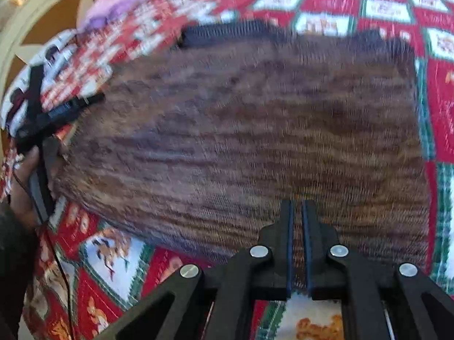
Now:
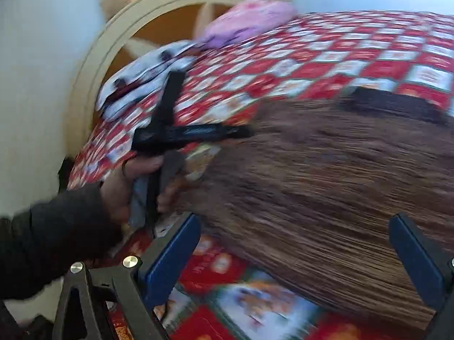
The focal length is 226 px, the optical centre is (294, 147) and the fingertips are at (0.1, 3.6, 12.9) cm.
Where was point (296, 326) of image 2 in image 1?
[134, 266]
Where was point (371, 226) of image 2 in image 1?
[176, 149]
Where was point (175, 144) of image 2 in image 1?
[46, 130]
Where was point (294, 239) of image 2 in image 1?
[120, 180]
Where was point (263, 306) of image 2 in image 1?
[112, 253]
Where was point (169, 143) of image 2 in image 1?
[41, 132]
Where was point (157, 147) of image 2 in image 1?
[33, 139]
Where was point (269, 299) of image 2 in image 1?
[114, 245]
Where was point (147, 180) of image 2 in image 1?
[36, 176]
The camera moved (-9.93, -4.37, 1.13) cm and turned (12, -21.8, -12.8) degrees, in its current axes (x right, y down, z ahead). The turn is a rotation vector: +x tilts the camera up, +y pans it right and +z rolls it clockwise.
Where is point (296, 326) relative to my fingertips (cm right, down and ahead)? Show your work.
Match in image 1: (134, 266)
Lens distortion: too large to triangulate
Depth by eye ≈ 13.4 cm
Right of the camera ≈ 0.2 cm
Down from the camera ≈ 13.9 cm
From the fingertips = (right, down, depth) - fingertips = (0.2, 13.9, 13.4) - (0.1, 3.6, 12.9) = (0.1, 10.3, 0.5) cm
Between the fingers? no
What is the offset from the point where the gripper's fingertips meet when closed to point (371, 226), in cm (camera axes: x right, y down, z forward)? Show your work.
Match in image 1: (176, 149)
Lens distortion: too large to triangulate
Depth by eye ≈ 18.4 cm
Right of the camera ≈ 6.8 cm
Down from the camera ≈ 7.0 cm
From the fingertips = (right, down, depth) - fingertips = (6.8, 7.0, 18.4) - (0.1, 3.6, 12.9) = (6.7, 3.4, 5.5) cm
Between the fingers? no
